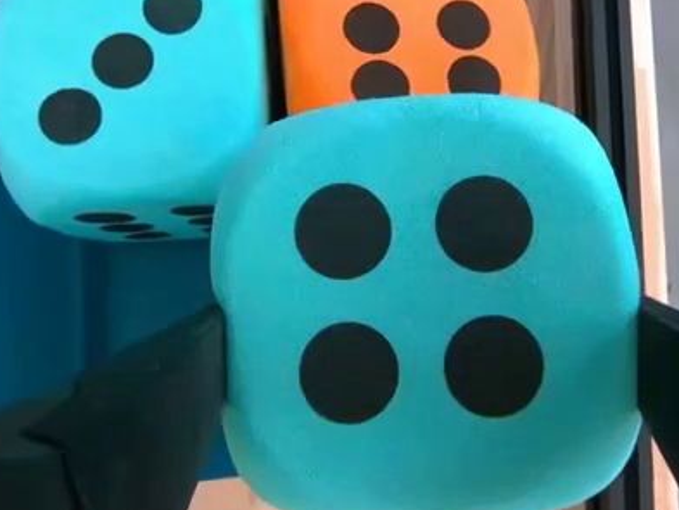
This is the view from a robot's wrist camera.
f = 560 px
Operator: I'd like to know the distance between point x=90, y=325 and point x=586, y=80. (in mm)
Robot: 238 millimeters
Operator: how about point x=90, y=325, is it farther than 400 millimeters from the camera
Robot: nope
Operator: Find the depth of point x=282, y=303. (in mm)
Robot: 101 millimeters
Operator: Checking: how far is point x=586, y=80 from my camera right now? (in mm)
Robot: 248 millimeters
Operator: What distance is point x=546, y=0 from the camera at? (in mm)
Robot: 257 millimeters
Operator: What distance separates point x=213, y=350 from point x=315, y=350? (in mm)
Robot: 17 millimeters
Operator: Estimate depth: point x=163, y=33. (in mm)
Robot: 166 millimeters
Operator: camera to point x=213, y=350 distance pls
(in mm)
Robot: 97 millimeters
